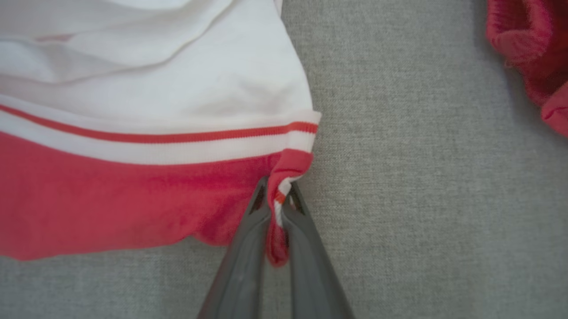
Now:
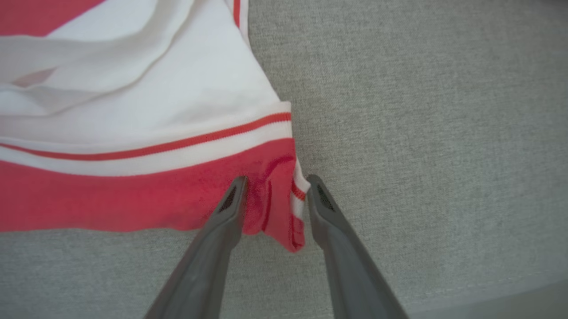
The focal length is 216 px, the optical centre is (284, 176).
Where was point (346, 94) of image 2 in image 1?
[410, 296]
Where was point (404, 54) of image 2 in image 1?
[478, 252]
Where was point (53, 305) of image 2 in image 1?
out of view
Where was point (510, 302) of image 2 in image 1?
out of view
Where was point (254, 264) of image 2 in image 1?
out of view
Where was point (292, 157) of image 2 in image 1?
moved
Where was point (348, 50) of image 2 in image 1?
[417, 242]
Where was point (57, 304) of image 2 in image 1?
out of view
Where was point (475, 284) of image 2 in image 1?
out of view
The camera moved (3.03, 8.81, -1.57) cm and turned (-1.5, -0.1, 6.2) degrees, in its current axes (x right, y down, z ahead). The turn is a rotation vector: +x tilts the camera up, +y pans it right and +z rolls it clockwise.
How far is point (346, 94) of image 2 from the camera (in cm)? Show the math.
In image 1: (410, 296)
Lens distortion: small
Without the rotation = (410, 296) rotated by (1.5, 0.1, -6.2) degrees = (421, 275)
Shift in y = 275 − 94 = 181 px
Pixels from centre = 275 − 176 = 99 px
Depth = (focal length × move down − pixels from centre × move ahead) / shift = (216 × 8.81 − 99 × (-1.57)) / 181 = (1902.96 − (-155.43)) / 181 = 2058.39 / 181 = 11.4 cm
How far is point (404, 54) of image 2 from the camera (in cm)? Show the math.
In image 1: (478, 252)
Lens distortion: too large to triangulate
Depth ≈ 11.4 cm
